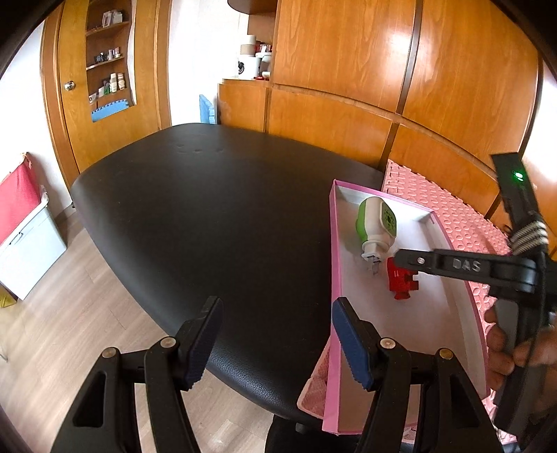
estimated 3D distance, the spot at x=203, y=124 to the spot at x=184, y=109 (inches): 39
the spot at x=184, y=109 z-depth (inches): 53
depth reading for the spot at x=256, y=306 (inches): 9
